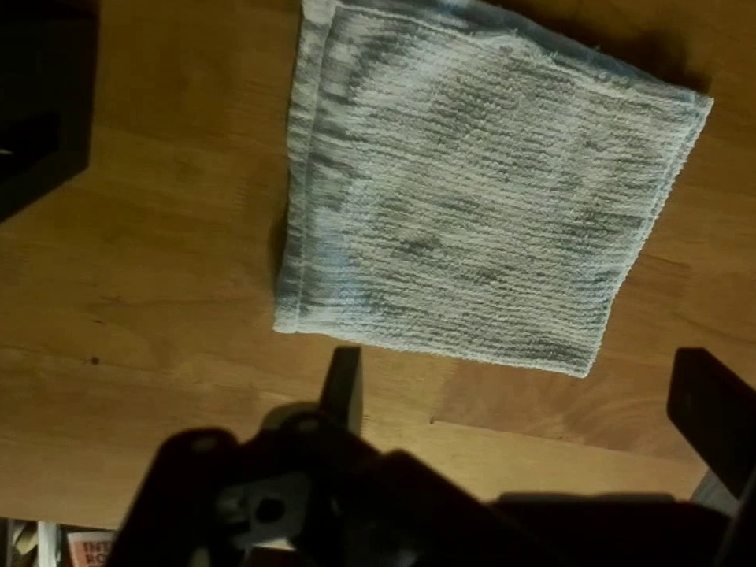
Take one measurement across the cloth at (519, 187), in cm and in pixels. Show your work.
Physical span: about 21.8 cm
Edge pixels: (289, 153), (660, 209)
Apparent span = sqrt((660 - 289)^2 + (209 - 153)^2) = 375 px
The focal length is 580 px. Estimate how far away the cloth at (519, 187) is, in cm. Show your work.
Depth = focal length * physical span / apparent span = 580 * 21.8 / 375 = 33.7 cm
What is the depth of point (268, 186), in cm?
33.0
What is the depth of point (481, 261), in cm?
35.0
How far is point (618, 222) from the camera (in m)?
0.344
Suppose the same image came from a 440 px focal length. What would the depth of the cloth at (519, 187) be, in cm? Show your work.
Depth = focal length * physical span / apparent span = 440 * 21.8 / 375 = 25.6 cm
